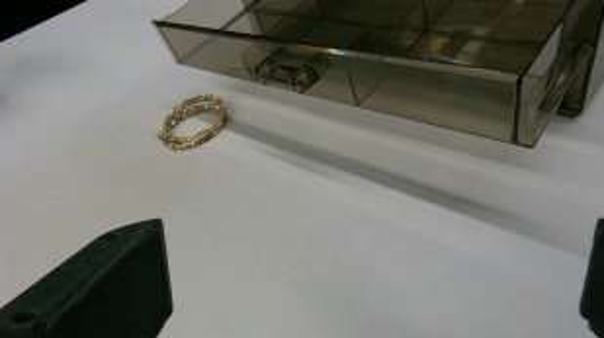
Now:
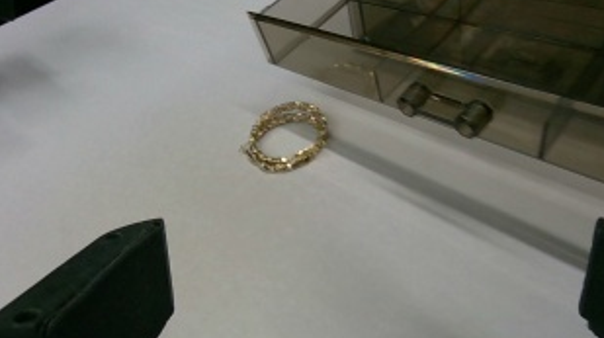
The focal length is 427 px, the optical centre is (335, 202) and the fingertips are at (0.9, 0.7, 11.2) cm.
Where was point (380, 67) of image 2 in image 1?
[247, 51]
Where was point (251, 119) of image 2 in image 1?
[166, 112]
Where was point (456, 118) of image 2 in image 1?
[291, 78]
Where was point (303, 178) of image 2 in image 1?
[203, 152]
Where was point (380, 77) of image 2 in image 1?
[247, 59]
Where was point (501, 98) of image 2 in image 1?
[322, 62]
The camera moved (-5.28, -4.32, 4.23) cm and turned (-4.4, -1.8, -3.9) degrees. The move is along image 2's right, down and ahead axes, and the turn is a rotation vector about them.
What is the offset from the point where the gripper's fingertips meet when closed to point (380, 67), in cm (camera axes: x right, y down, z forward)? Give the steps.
In image 1: (247, 51)
Lens distortion: small
Corrected for the turn = (247, 51) rotated by (4.4, 1.8, 3.9) degrees = (270, 9)
Shift in x = 270 − 380 = -110 px
Pixels from centre = 270 − 335 = -65 px
Depth = (focal length × move right − pixels from centre × move ahead) ÷ shift = (427 × (-5.28) − (-65) × 4.23) ÷ (-110) = (-2254.56 − (-274.95)) ÷ (-110) = -1979.61 ÷ (-110) = 18.0 cm
Right of the camera = (x − centre x) × depth ÷ focal length = (380 − 335) × 18.0 ÷ 427 = 1.9 cm
Down from the camera = (y − centre y) × depth ÷ focal length = (67 − 202) × 18.0 ÷ 427 = -5.7 cm
From the fingertips = (right, down, depth) − fingertips = (1.9, -5.7, 18.0) − (0.9, 0.7, 11.2) = (1.0, -6.4, 6.8) cm
Between the fingers? no
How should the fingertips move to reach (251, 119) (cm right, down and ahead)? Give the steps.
In image 1: (166, 112)
Lens distortion: small
Corrected for the turn = (166, 112) rotated by (4.4, 1.8, 3.9) degrees = (186, 67)
Shift in x = 186 − 251 = -65 px
Pixels from centre = 186 − 335 = -149 px
Depth = (focal length × move right − pixels from centre × move ahead) ÷ shift = (427 × (-5.28) − (-149) × 4.23) ÷ (-65) = (-2254.56 − (-630.27)) ÷ (-65) = -1624.29 ÷ (-65) = 25.0 cm
Right of the camera = (x − centre x) × depth ÷ focal length = (251 − 335) × 25.0 ÷ 427 = -4.9 cm
Down from the camera = (y − centre y) × depth ÷ focal length = (119 − 202) × 25.0 ÷ 427 = -4.9 cm
From the fingertips = (right, down, depth) − fingertips = (-4.9, -4.9, 25.0) − (0.9, 0.7, 11.2) = (-5.8, -5.6, 13.8) cm
Between the fingers? no
